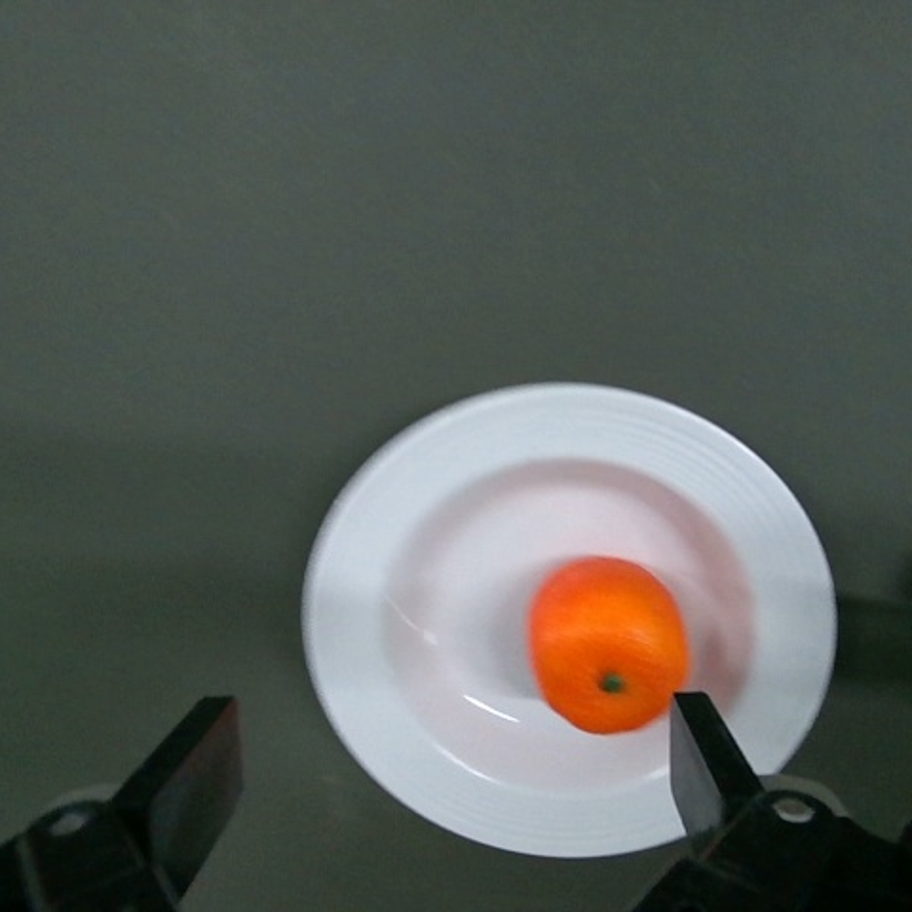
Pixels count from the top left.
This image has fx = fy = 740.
(1) Looking at this frame, how far are the fingertips from the plate at x=462, y=569? Measure in cm. Reply in plain English.
Solution: Estimated at 15.7 centimetres.
